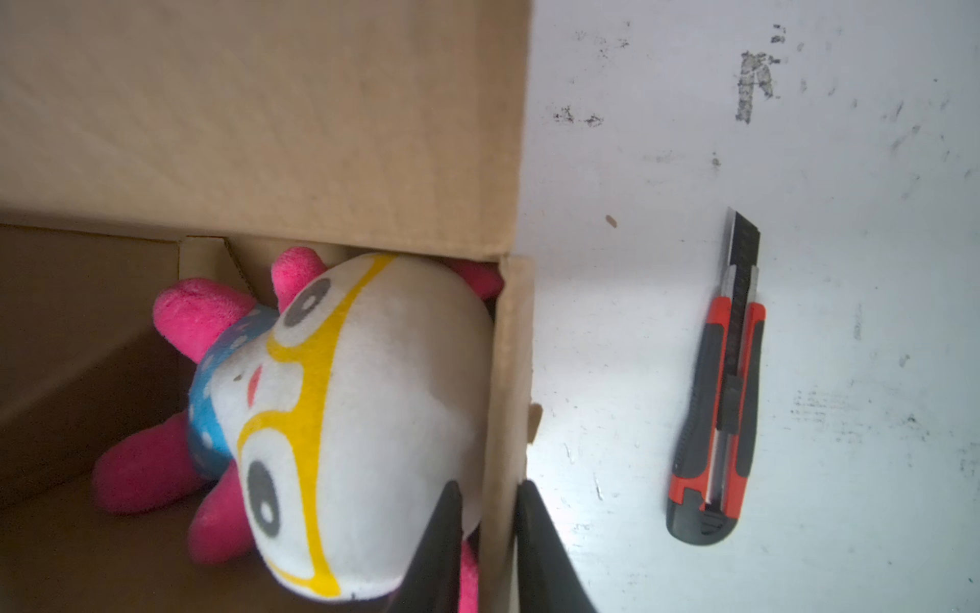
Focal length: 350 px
<question>Which vertical rule-of-thirds line is the plush toy farther from: left or right?</question>
<answer>right</answer>
<question>Taking min over x of the image's centre point and the plush toy, which would be picked, the object or the centre?</question>
<answer>the object</answer>
